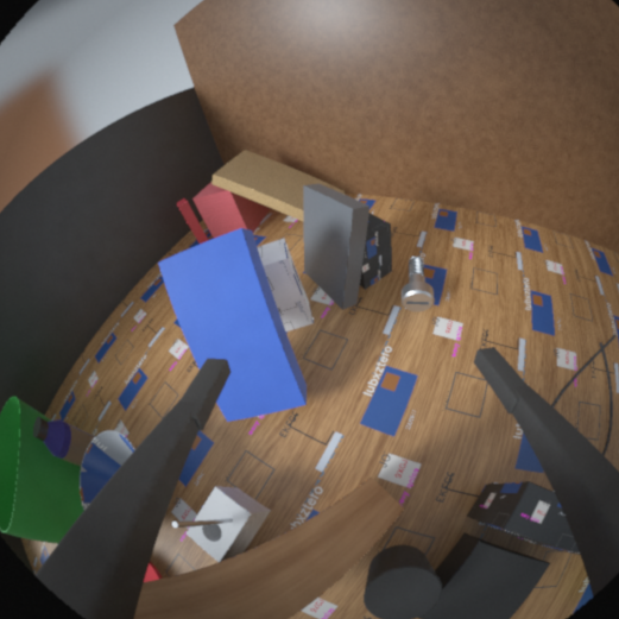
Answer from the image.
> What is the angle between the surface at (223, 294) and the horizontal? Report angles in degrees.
about 54 deg
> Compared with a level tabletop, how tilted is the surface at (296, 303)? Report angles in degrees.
about 90 deg
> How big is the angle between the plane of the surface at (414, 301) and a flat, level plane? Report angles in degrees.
about 89 deg
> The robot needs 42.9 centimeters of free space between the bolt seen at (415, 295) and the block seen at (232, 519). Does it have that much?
nope
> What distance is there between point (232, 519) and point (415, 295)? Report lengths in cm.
about 28.2 centimeters
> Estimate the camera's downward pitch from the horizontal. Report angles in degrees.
about 49 deg
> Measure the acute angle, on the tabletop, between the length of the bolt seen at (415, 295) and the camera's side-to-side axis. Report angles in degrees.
about 75 deg
